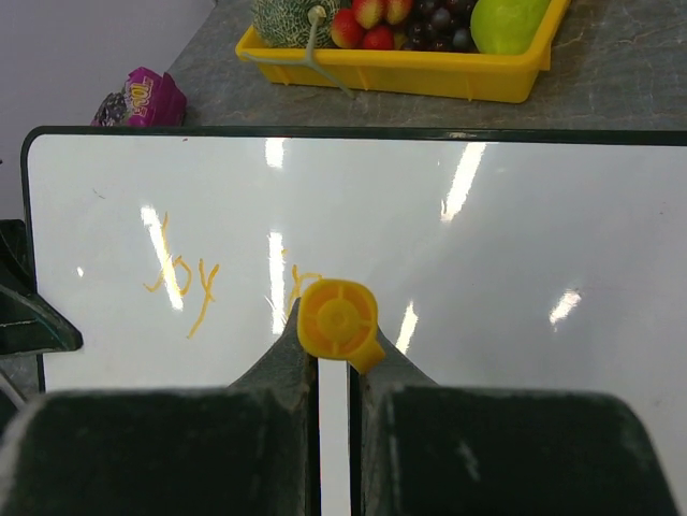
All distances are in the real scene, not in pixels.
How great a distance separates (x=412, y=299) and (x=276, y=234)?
8.1cm

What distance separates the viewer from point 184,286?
258mm

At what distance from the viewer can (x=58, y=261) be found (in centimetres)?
29.4

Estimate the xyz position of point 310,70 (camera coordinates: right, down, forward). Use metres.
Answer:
(-0.037, -0.223, 0.496)

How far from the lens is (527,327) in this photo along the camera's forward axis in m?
0.188

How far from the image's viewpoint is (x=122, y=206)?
0.266 m

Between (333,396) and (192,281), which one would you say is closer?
(333,396)

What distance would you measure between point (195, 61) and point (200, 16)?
7.70 inches

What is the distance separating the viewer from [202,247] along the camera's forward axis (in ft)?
0.814

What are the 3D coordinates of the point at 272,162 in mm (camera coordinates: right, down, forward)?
(-37, -51, 223)

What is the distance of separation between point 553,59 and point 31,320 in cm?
50.9

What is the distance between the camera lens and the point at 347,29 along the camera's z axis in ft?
1.529

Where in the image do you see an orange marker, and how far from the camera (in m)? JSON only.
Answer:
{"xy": [338, 318], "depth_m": 0.083}

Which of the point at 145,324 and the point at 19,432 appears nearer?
the point at 19,432

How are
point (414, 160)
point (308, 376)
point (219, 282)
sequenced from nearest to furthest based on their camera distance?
point (308, 376)
point (414, 160)
point (219, 282)

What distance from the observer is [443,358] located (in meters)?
0.204

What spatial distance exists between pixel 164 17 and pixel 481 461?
916mm

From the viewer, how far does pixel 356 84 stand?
0.482m
